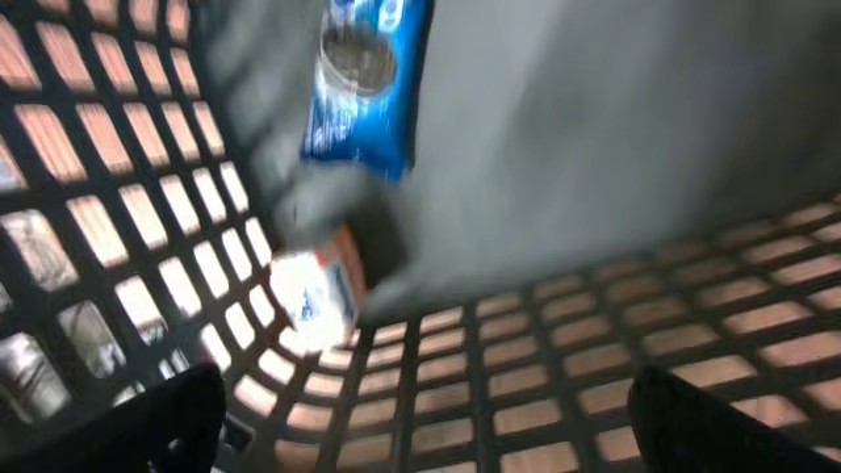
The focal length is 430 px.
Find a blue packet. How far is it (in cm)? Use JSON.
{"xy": [372, 28], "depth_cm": 22.1}
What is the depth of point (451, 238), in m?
0.272
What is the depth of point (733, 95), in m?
0.241
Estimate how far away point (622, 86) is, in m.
0.245
